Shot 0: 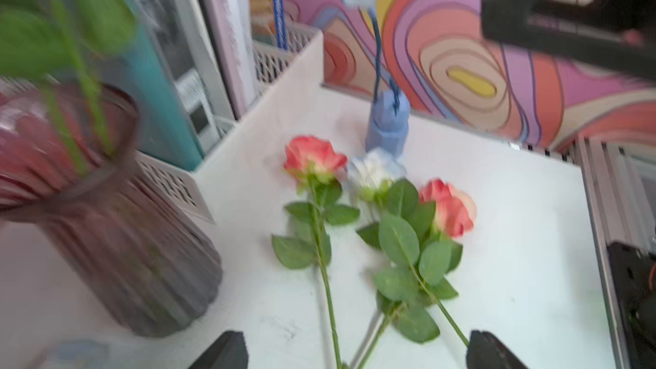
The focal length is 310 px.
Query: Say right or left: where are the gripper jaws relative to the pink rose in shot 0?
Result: Left.
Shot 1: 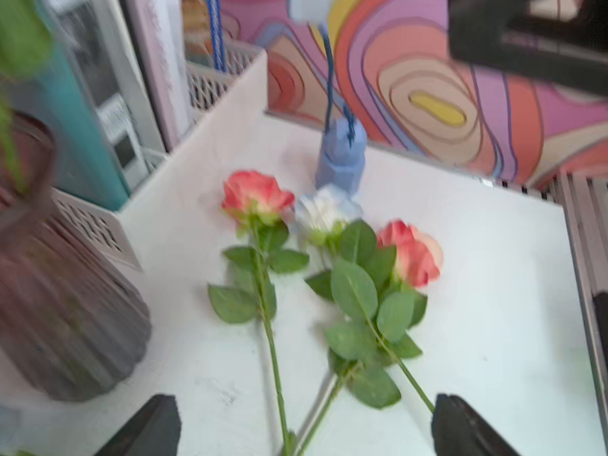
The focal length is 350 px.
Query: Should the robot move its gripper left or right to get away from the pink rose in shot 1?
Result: Left.
